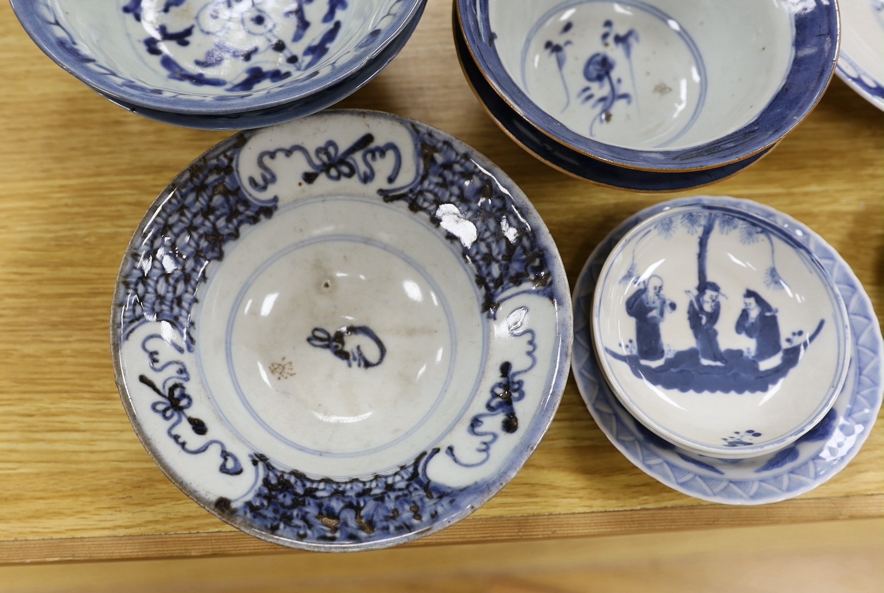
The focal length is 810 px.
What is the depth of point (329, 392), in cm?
39.0
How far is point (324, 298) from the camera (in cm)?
40.4
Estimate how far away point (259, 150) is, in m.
0.377
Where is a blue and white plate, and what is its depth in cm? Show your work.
Pixel: (341, 330)
Edge pixels: (115, 348), (568, 313)
Size in the image = √((568 - 115)² + (348 - 313)²) = 454 px
Real size ≈ 21.0 cm
Distance from the camera = focal length × real size / size in the image = 810 × 21.0 / 454 = 37.5 cm
